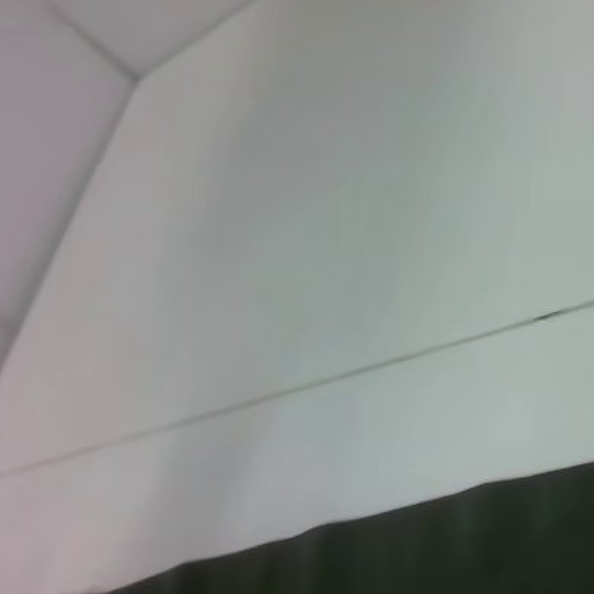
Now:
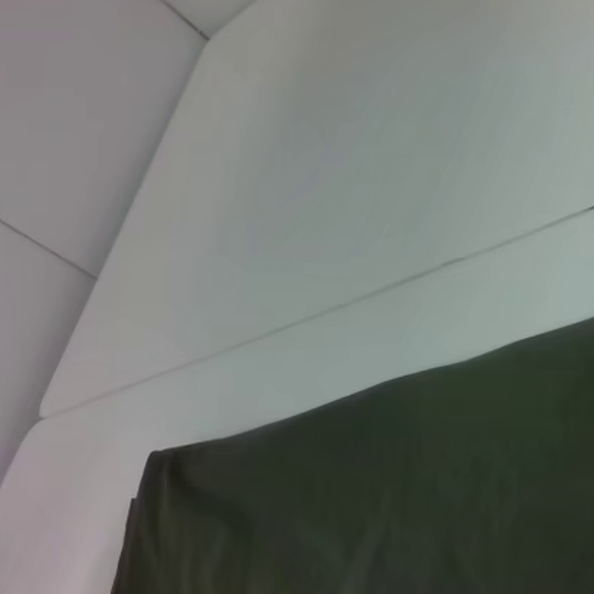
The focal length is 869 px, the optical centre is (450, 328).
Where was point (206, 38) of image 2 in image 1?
[137, 79]
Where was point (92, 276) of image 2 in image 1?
[15, 329]
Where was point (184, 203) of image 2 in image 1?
[115, 258]
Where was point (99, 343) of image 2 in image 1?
[23, 404]
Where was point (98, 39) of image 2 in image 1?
[23, 81]
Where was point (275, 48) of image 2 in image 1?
[211, 99]
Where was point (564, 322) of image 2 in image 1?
[515, 437]
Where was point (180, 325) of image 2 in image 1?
[111, 395]
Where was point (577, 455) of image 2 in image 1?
[531, 584]
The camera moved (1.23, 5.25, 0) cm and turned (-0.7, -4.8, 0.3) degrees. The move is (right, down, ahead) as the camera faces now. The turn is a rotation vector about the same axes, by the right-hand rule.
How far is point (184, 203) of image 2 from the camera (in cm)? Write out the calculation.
Match in image 1: (115, 258)
Lens distortion: small
Corrected for the turn = (115, 258) rotated by (0.7, 4.8, -0.3) degrees = (196, 251)
Parallax in y = 251 − 203 = 48 px
Pixels from centre = 251 − 328 = -77 px
Depth = (focal length × move down − pixels from centre × move ahead) / parallax = (869 × 5.25 − (-77) × 0) / 48 = (4562.25 − 0) / 48 = 4562.25 / 48 = 95.0 cm
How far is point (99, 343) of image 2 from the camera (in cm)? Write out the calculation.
Match in image 1: (23, 404)
Lens distortion: small
Corrected for the turn = (23, 404) rotated by (0.7, 4.8, -0.3) degrees = (111, 393)
Parallax in y = 393 − 343 = 50 px
Pixels from centre = 393 − 328 = 65 px
Depth = (focal length × move down − pixels from centre × move ahead) / parallax = (869 × 5.25 − 65 × 0) / 50 = (4562.25 − 0) / 50 = 4562.25 / 50 = 91.2 cm
